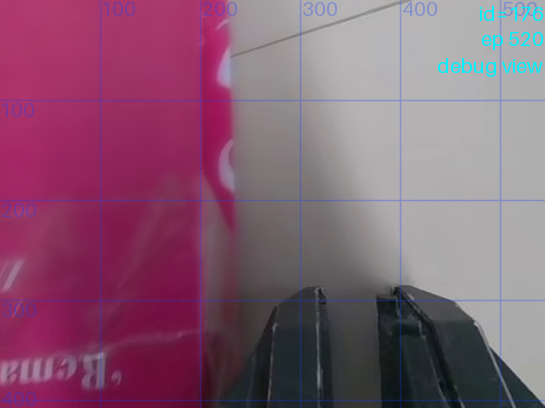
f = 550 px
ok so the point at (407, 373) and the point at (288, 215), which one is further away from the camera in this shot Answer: the point at (288, 215)
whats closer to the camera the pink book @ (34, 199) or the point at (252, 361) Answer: the point at (252, 361)
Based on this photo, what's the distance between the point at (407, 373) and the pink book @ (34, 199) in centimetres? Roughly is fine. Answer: 7 centimetres
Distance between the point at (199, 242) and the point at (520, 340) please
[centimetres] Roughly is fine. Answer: 6 centimetres
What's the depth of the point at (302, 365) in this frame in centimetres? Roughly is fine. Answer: 7 centimetres
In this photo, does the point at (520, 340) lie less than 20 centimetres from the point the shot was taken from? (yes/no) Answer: yes
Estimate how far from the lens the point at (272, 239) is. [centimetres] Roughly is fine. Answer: 11 centimetres
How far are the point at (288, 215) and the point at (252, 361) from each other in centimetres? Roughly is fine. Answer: 4 centimetres
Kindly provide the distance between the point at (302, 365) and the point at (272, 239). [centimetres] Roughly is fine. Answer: 4 centimetres
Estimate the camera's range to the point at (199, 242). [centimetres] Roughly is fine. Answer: 9 centimetres
